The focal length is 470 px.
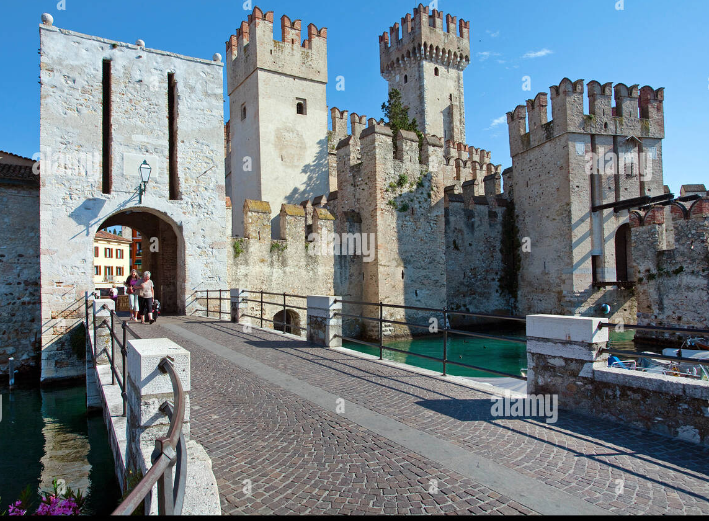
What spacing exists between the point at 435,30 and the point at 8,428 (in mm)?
40213

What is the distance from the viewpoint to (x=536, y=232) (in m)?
24.6

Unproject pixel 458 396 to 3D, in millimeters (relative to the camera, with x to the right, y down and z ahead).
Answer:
(1290, 1695, 5871)

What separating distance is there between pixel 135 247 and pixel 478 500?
5152 centimetres

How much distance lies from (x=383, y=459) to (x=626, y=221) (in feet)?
78.5

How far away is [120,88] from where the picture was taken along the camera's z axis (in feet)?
49.2

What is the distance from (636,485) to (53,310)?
1477 cm

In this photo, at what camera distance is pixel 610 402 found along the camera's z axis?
16.0 ft

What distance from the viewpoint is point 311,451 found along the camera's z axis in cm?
399

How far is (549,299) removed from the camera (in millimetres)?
23648

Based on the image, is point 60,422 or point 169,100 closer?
point 60,422

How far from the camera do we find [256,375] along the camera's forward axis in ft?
22.8

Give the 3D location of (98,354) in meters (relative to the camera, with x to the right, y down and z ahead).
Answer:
(-4.86, 1.79, 8.77)

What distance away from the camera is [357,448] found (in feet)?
13.3

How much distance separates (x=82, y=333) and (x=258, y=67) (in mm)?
16106

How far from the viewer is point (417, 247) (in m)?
21.4

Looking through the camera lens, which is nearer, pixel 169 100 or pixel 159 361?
pixel 159 361

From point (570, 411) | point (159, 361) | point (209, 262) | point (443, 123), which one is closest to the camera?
point (159, 361)

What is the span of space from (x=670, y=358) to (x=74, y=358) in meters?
14.6

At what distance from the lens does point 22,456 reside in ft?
28.1

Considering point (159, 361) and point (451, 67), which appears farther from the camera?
point (451, 67)

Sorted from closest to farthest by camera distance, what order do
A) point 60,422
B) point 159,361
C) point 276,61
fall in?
point 159,361
point 60,422
point 276,61

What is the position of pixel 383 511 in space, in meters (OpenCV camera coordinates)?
(0.18, 1.58, 2.93)
